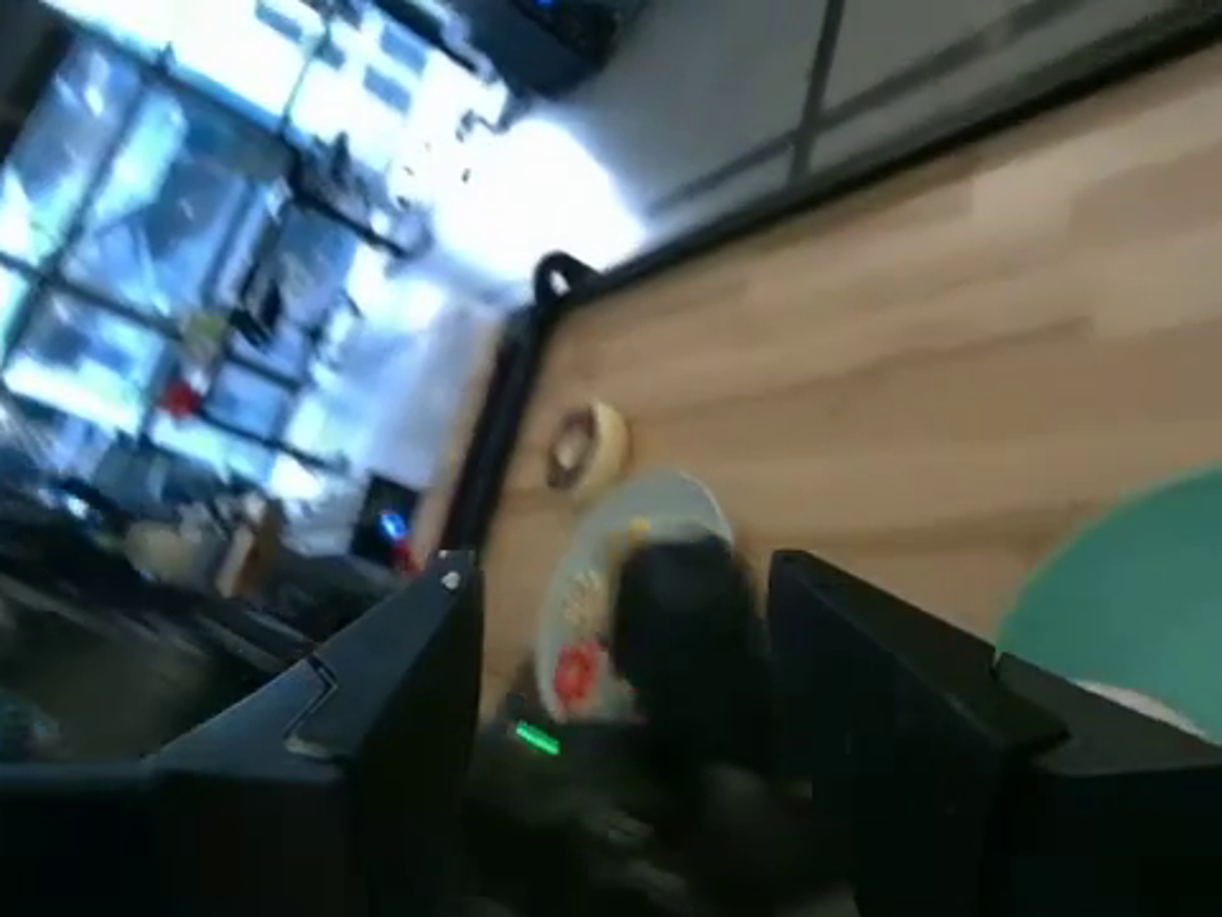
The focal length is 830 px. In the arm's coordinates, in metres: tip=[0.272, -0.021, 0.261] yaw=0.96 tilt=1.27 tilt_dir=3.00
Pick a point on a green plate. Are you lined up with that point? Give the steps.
Green plate: pixel (1205, 607)
Spot straight below the gripper: right of the image
Gap right in the image ≈ -0.015 m
Gap up in the image ≈ 0.082 m
Image right, in the arm's axes = (cos(yaw), sin(yaw)) = (cos(0.96), sin(0.96)) = (0.574, 0.819)
Image up, in the arm's axes = (-sin(yaw), cos(yaw)) = (-0.819, 0.574)
Move = gap right · image right + gap up · image up = -0.015 · (0.574, 0.819) + 0.082 · (-0.819, 0.574) = (-0.076, 0.035) m
Target = tip + move = (0.272, -0.021) + (-0.076, 0.035) = (0.196, 0.014) m
Length of the move = √((-0.076)² + 0.035²) = 0.084 m
Lined up (within 0.02 m)? 0.084 ≥ 0.02, so no
